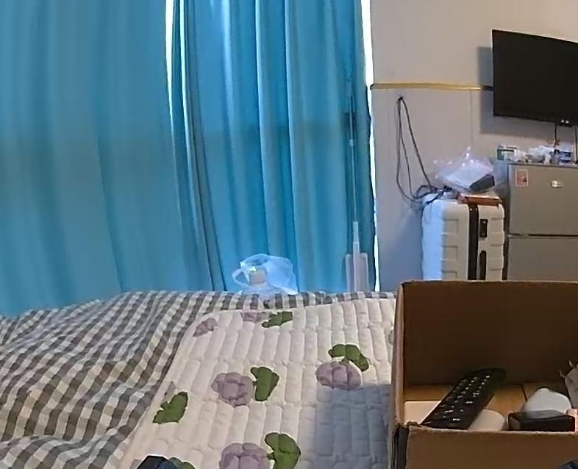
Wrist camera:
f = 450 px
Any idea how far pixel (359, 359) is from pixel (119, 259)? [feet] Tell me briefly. The straight-line distance between pixel (359, 359) and pixel (119, 259) is 4.4 ft.
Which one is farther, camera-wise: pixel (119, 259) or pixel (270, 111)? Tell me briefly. Between pixel (119, 259) and pixel (270, 111), the more distant from the lens is pixel (270, 111).
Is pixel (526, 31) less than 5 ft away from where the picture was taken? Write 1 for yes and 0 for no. 0
